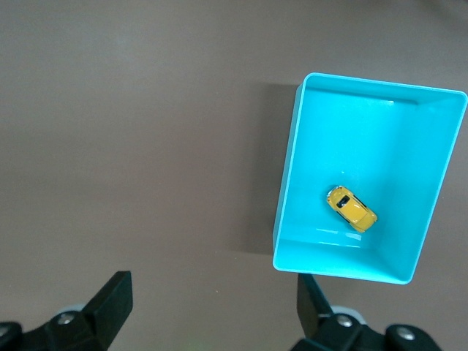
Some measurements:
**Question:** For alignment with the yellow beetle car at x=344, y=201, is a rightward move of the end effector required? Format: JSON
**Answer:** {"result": true}

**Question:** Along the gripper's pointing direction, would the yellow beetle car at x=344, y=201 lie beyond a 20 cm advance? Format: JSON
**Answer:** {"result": true}

